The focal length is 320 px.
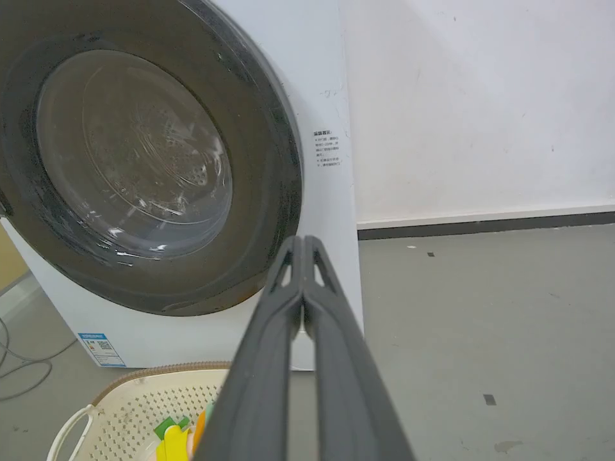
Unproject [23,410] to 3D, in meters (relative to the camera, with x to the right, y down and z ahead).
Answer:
(-0.642, 0.409, 0.660)

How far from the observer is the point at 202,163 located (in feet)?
1.54

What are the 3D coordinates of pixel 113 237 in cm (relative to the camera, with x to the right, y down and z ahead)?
(-33.0, 1.2, 51.8)

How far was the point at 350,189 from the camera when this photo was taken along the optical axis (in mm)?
420

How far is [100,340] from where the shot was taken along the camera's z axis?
64.9 centimetres

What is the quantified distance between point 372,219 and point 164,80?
0.75 metres

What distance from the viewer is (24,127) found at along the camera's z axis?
0.42 m

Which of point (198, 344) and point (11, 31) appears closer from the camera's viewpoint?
point (11, 31)

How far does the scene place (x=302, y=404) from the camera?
1.914 feet

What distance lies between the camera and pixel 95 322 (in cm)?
61.9

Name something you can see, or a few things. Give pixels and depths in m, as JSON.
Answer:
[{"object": "white wall", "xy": [497, 96], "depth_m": 0.807}]

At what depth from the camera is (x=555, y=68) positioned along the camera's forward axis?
29.99 inches

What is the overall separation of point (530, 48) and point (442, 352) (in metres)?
0.74

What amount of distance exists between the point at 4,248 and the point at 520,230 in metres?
1.67

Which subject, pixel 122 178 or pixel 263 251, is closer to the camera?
pixel 263 251

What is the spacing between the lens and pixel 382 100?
0.84 meters

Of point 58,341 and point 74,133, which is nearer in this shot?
point 74,133

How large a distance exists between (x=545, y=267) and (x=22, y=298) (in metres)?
1.64
